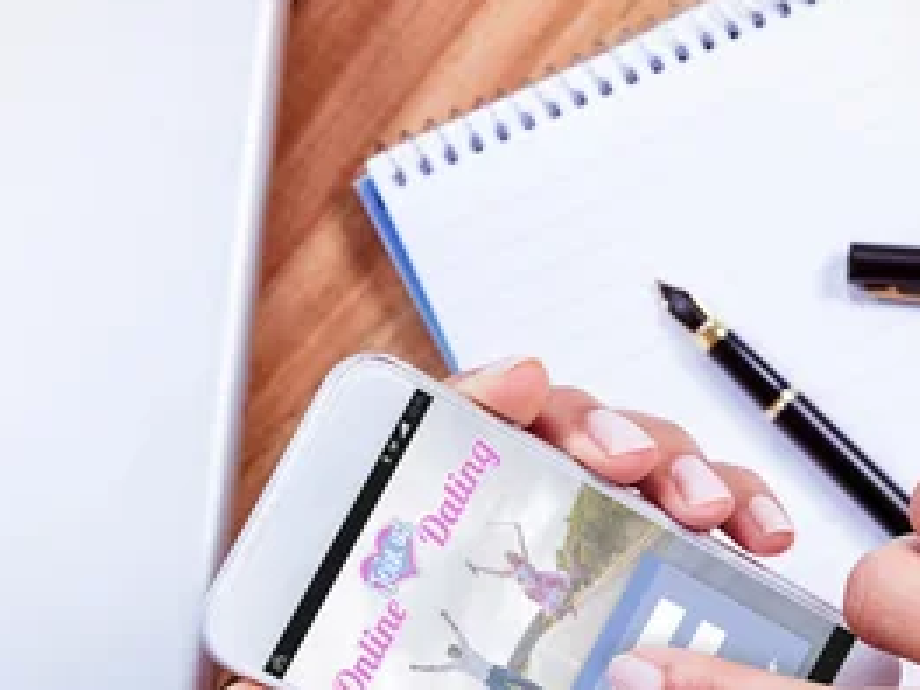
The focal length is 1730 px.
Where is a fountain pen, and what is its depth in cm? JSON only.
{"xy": [795, 415], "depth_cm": 41.4}
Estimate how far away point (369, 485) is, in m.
0.360
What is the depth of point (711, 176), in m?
0.421
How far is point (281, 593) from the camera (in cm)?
35.7
